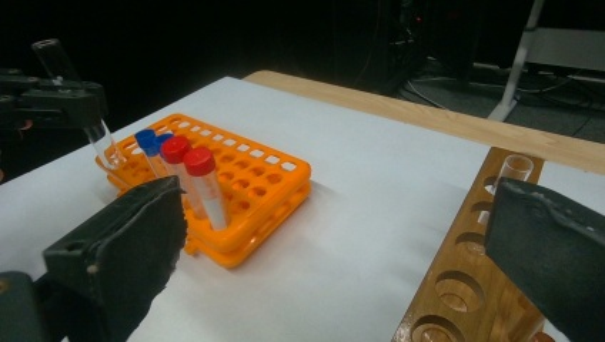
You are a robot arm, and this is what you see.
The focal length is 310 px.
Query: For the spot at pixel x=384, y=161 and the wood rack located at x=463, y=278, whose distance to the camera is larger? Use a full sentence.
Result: Between the spot at pixel x=384, y=161 and the wood rack located at x=463, y=278, the greater distance from the camera belongs to the spot at pixel x=384, y=161.
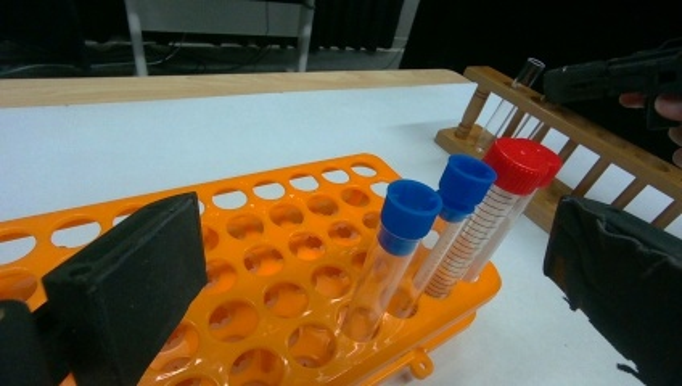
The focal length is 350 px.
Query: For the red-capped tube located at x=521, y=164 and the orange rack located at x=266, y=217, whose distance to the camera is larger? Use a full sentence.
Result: Between the red-capped tube located at x=521, y=164 and the orange rack located at x=266, y=217, the greater distance from the camera belongs to the orange rack.
